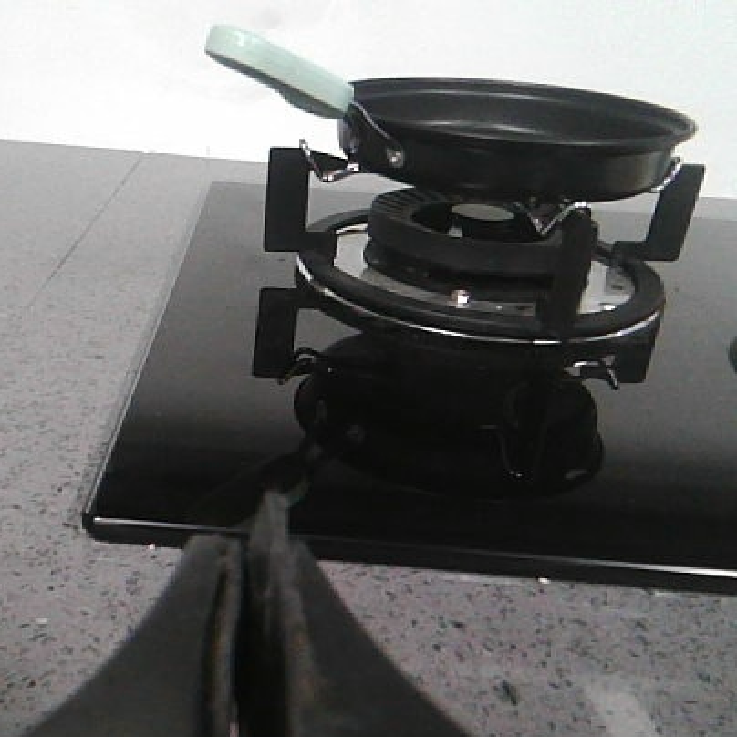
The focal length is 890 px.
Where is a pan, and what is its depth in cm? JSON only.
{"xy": [477, 137], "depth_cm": 34.9}
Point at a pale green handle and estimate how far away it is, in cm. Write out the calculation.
Location: (314, 90)
Edge pixels: (208, 36), (347, 105)
Span in the image = sqrt((347 - 208)^2 + (105 - 36)^2) = 155 px
True span: about 6.3 cm
Depth = focal length * true span / span in the image = 890 * 6.3 / 155 = 36.2 cm
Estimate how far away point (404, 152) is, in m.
0.373
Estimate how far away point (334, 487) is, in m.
0.274
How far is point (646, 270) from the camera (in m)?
0.454
